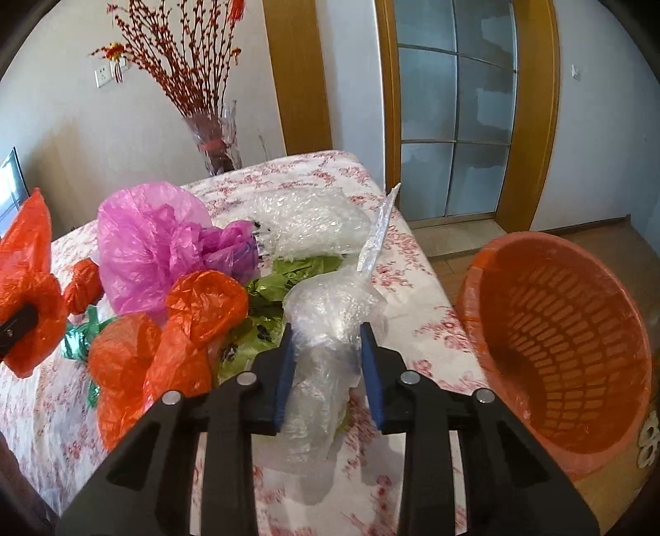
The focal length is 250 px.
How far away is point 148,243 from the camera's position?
164 millimetres

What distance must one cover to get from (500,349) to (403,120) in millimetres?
1136

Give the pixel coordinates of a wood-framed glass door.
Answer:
(458, 111)

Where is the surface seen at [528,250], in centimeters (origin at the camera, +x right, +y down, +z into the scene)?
(25.2, -2.3, 24.5)

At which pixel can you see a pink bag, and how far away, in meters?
[156, 239], 0.165 meters

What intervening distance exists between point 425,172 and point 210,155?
3.798ft

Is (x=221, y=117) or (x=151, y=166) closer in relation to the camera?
(x=221, y=117)

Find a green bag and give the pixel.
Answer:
(288, 280)

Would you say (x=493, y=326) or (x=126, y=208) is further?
(x=493, y=326)

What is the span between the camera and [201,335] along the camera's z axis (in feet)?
0.448

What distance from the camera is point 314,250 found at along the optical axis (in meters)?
0.211

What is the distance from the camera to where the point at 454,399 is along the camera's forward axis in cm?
6.9

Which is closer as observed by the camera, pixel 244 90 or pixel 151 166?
pixel 244 90

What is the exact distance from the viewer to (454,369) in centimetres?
14.0

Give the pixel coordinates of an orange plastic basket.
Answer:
(565,342)

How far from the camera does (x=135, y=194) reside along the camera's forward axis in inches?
6.86

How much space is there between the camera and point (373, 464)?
0.345 feet

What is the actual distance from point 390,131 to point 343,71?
0.915 feet

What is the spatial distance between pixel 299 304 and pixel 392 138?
0.889 meters

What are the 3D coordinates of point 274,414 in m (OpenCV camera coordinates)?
(-0.016, 0.043, 0.065)

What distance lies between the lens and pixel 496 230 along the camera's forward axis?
4.721ft
